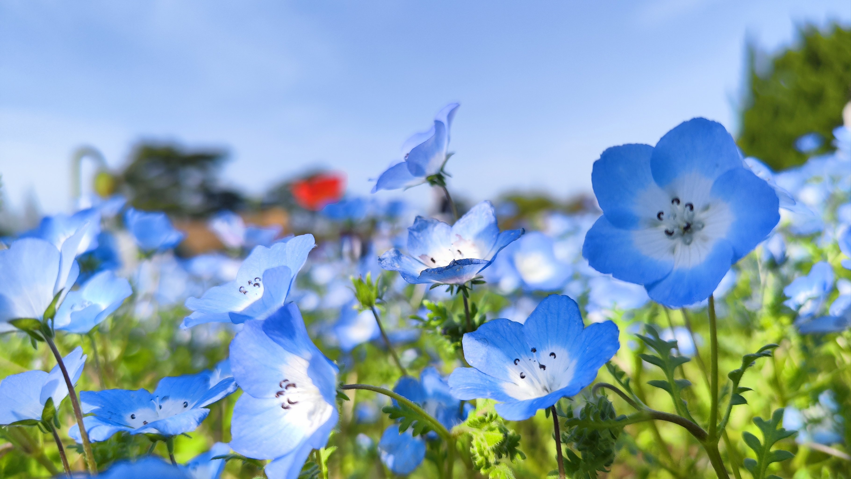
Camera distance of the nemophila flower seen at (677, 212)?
9.8 cm, roughly.

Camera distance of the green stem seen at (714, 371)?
9.1 cm, roughly.

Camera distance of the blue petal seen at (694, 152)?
9.2 cm, roughly.

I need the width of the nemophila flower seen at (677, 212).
It measures about 2.9 cm.

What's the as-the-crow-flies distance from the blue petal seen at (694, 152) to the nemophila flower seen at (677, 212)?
approx 1.1 cm

